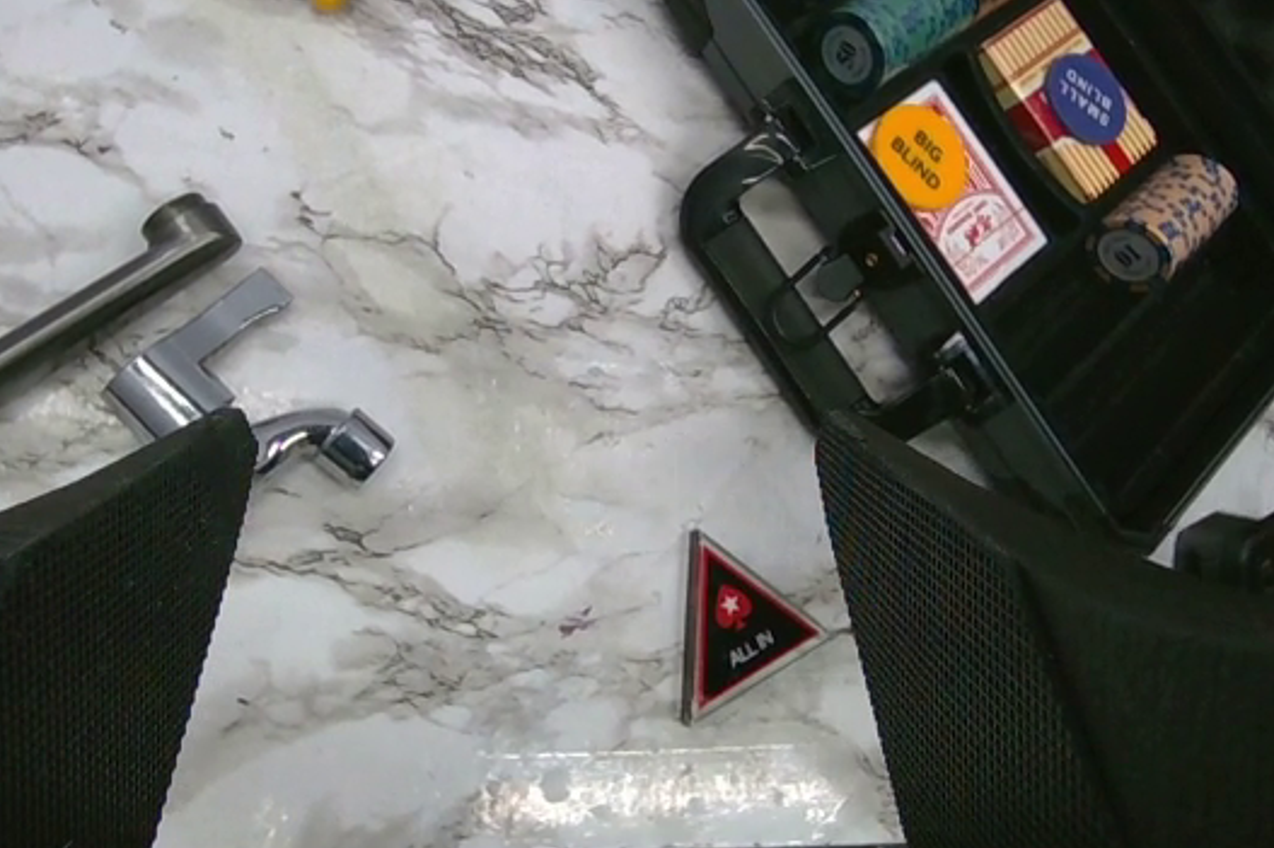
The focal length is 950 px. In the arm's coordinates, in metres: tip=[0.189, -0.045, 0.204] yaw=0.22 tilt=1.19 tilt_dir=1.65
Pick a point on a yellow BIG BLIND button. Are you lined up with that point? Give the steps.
Yellow BIG BLIND button: at (919, 153)
Where the gripper would land if it went straight down: (370, 519)
Offset right in the picture ≈ 0.222 m
Offset up in the picture ≈ 0.159 m
Picture right, in the arm's axes = (cos(yaw), sin(yaw)) = (cos(0.22), sin(0.22)) = (0.976, 0.218)
Picture up, in the arm's axes = (-sin(yaw), cos(yaw)) = (-0.218, 0.976)
Move = offset right * picture right + offset up * picture up = 0.222 * (0.976, 0.218) + 0.159 * (-0.218, 0.976) = (0.182, 0.204) m
Goal = tip + move = (0.189, -0.045) + (0.182, 0.204) = (0.371, 0.159) m
Length of the move = sqrt(0.182^2 + 0.204^2) = 0.273 m
Lined up (within 0.02 m)? 0.273 >= 0.02, so no
